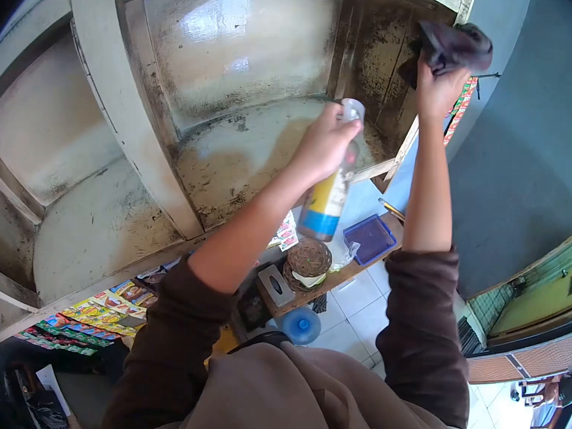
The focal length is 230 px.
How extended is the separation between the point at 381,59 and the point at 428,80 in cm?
15.8

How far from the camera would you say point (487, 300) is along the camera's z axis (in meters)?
1.86

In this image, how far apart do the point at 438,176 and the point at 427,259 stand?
114 millimetres

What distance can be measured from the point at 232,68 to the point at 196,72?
0.07m

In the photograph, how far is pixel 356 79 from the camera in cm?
43.1

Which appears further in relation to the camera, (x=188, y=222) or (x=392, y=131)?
(x=392, y=131)

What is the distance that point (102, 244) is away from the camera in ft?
0.93

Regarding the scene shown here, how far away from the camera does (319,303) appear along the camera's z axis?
188.3 centimetres

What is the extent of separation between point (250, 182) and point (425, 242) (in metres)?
0.27

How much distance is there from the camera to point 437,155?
0.26m

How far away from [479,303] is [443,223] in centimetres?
274.9

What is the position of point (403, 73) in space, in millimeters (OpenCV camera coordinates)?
(180, -224, 275)

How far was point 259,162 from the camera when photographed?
0.37 metres

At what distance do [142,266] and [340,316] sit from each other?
1.83 metres

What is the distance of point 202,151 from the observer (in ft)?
1.25

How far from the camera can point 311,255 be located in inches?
51.44

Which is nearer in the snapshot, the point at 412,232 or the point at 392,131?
the point at 412,232

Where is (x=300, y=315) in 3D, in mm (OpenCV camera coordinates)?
(92, 692, 1465)

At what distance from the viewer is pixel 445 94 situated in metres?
0.23

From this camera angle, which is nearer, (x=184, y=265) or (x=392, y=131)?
(x=184, y=265)

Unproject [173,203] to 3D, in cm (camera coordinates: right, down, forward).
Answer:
(-12.5, -1.3, 23.2)
